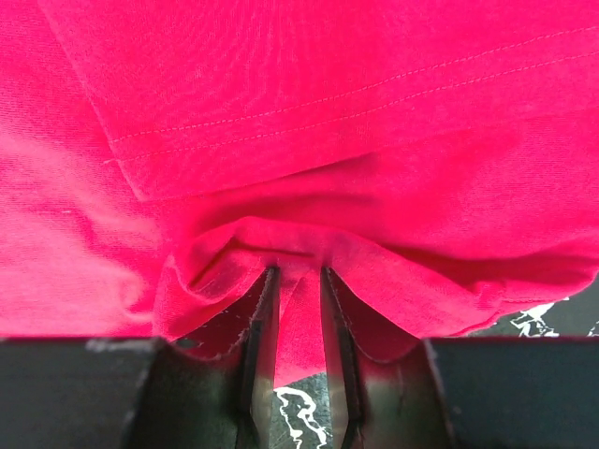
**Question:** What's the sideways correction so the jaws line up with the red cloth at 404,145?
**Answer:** 3.8 centimeters right

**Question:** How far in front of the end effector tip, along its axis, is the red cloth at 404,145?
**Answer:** 2.6 centimeters

